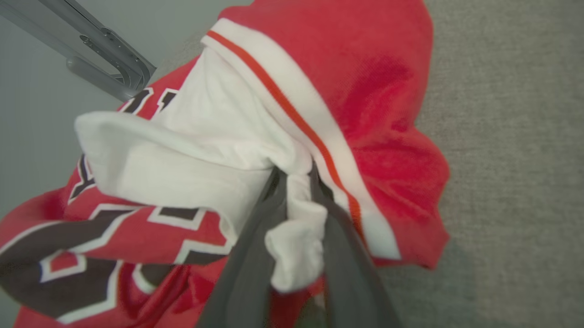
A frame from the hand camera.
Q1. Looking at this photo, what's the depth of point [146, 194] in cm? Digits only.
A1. 9.6

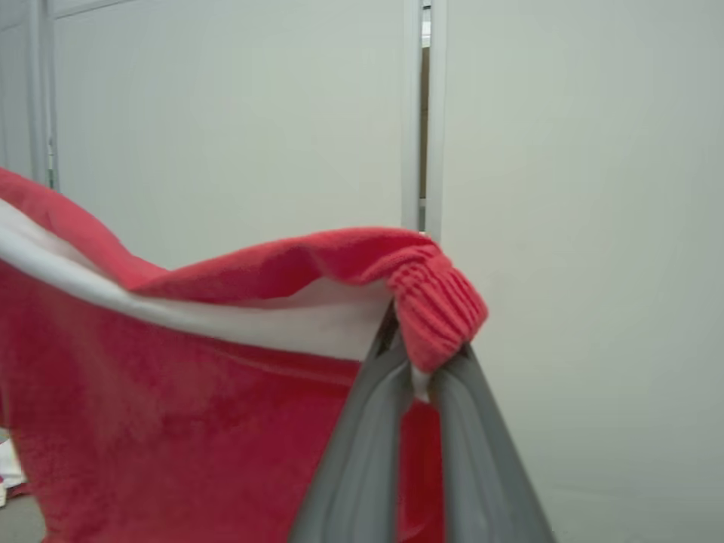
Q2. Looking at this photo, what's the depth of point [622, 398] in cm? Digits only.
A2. 63.1

